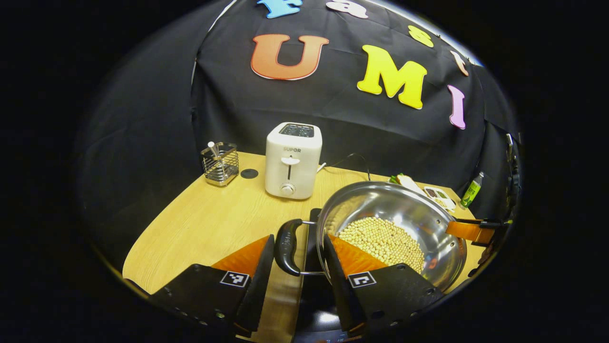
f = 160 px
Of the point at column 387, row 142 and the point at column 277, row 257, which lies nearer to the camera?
The point at column 277, row 257 is nearer the lens.

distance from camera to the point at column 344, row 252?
102 mm, roughly.

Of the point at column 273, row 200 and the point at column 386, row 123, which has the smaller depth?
Going with the point at column 273, row 200.

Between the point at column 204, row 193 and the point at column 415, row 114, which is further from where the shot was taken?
That's the point at column 415, row 114.

